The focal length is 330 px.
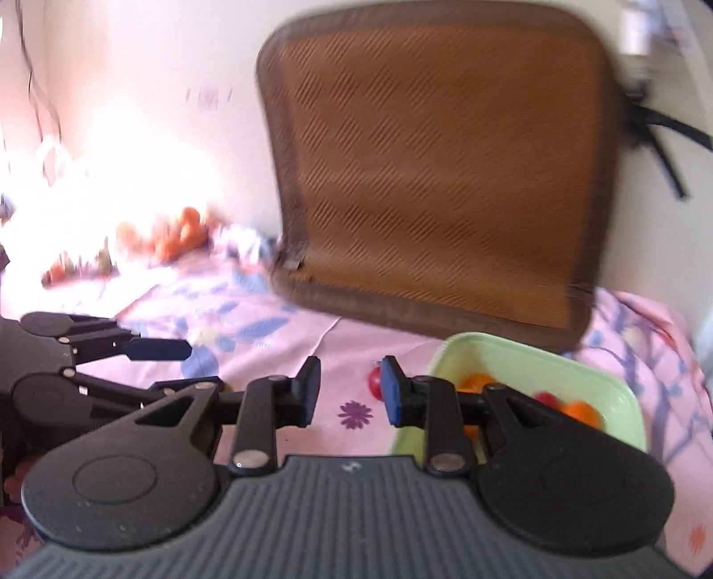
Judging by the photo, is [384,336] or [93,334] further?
[384,336]

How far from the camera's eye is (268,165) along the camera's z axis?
383mm

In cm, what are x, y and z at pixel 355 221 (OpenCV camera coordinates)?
(0.8, -7.2, 37.1)

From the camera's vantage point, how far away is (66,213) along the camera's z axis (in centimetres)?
37.3

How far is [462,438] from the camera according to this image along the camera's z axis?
0.207 ft

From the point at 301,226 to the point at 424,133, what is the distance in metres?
0.188

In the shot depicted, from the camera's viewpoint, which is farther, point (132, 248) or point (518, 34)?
point (132, 248)

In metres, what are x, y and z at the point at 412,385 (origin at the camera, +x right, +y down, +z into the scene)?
(0.020, 0.031, 0.098)

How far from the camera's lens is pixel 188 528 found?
1.43 inches

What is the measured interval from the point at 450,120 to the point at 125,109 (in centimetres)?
49.7

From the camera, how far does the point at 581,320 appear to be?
0.292 metres

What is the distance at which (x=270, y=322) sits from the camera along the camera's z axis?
322mm

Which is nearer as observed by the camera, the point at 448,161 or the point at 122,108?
the point at 448,161

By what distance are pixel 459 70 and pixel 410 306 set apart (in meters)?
0.233

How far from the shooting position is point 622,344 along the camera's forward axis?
0.255m

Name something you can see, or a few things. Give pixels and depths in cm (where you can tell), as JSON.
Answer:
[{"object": "tray", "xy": [513, 356], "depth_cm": 22.2}, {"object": "red fruit", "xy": [375, 382]}]

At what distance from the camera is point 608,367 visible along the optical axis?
0.249 m

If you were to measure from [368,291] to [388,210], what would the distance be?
3.49 inches
